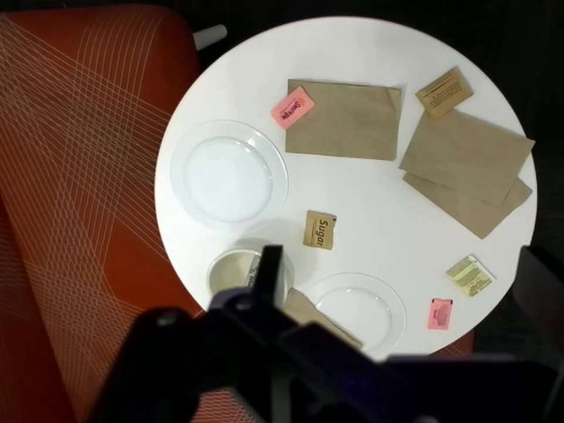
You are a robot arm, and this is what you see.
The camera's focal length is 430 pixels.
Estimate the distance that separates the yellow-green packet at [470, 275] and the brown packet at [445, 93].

0.31 metres

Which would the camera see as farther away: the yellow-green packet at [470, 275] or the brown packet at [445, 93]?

the yellow-green packet

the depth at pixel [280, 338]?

0.09 metres

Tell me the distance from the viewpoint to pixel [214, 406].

1.23 metres

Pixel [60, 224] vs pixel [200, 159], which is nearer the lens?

pixel [200, 159]

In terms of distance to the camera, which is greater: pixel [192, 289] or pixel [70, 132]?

pixel [70, 132]

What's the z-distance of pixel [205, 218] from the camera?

0.72 metres

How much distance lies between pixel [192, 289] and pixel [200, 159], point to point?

0.24 metres

